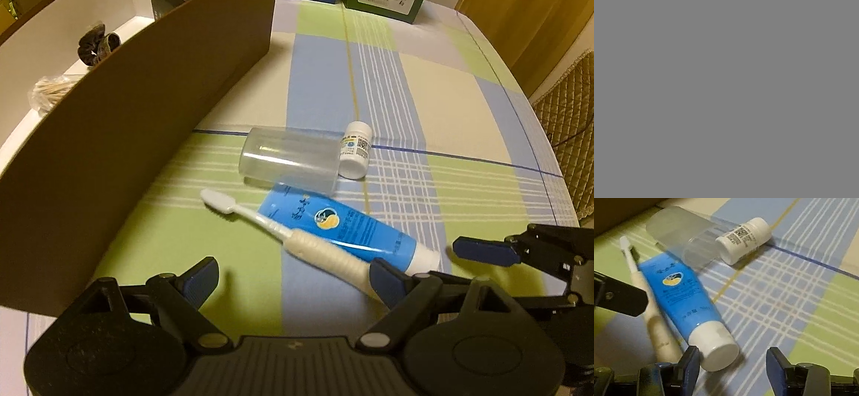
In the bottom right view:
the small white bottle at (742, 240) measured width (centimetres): 2.6
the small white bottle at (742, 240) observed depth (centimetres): 22.9
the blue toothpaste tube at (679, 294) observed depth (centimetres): 20.8
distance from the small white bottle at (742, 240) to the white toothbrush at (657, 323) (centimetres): 10.0
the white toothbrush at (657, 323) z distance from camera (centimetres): 18.6
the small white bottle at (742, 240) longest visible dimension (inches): 2.0
